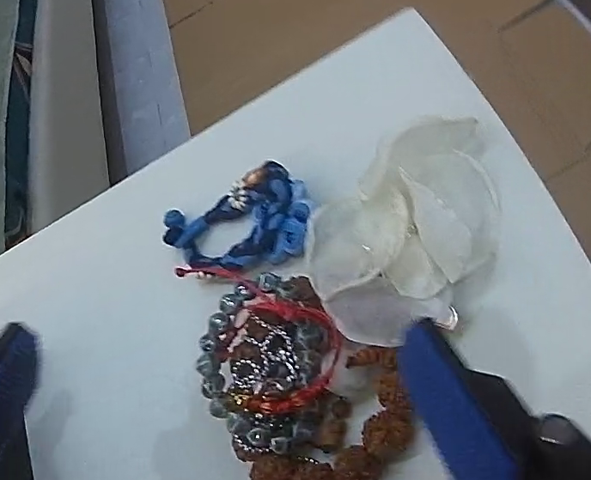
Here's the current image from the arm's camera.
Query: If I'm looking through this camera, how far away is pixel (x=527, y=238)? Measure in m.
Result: 0.202 meters
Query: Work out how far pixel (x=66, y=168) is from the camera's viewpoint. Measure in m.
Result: 0.706 meters
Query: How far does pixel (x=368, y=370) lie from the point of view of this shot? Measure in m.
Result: 0.201 meters
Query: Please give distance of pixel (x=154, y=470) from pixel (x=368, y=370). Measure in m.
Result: 0.117 meters
